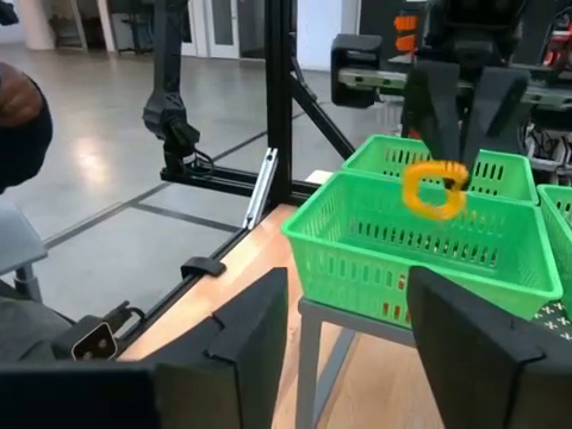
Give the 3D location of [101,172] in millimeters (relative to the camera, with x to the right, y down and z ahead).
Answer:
(-1390, -320, 2977)

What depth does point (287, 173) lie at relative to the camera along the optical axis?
0.709 metres

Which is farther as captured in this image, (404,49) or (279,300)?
(404,49)

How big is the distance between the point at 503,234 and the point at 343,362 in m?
0.215

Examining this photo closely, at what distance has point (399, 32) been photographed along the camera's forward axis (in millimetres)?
2435

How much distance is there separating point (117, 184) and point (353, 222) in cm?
276.5

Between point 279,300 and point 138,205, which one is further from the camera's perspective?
point 138,205

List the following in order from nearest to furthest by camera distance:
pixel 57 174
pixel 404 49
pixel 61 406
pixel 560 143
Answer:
1. pixel 61 406
2. pixel 560 143
3. pixel 404 49
4. pixel 57 174

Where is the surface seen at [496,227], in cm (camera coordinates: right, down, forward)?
(16.1, 1.0, 28.1)

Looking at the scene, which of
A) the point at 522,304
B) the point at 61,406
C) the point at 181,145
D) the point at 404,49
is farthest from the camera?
the point at 404,49

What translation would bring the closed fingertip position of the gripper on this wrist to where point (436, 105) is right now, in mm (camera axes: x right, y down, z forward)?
(77, -87, 125)

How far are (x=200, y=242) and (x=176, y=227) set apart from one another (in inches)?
9.09

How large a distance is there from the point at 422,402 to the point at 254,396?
1.157 ft

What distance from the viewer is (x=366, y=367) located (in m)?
0.396

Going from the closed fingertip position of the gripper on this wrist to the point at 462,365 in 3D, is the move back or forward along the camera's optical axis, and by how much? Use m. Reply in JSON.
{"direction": "back", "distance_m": 0.037}

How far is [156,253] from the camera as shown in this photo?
2.009m

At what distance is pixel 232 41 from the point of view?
5.142 m

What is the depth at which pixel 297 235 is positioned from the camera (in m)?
0.227

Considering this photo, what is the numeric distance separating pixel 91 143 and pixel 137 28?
2848 mm

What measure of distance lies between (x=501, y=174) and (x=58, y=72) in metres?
6.369

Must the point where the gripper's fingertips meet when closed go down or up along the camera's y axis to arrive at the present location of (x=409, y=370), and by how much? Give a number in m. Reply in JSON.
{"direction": "down", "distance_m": 0.144}

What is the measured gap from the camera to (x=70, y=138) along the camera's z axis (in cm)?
365.7

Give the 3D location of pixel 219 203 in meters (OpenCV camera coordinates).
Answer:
(-0.426, -0.073, 2.529)

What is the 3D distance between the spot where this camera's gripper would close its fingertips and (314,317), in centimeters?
16.5

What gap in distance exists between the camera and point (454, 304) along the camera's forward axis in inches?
2.99

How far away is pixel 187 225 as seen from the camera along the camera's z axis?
2256mm
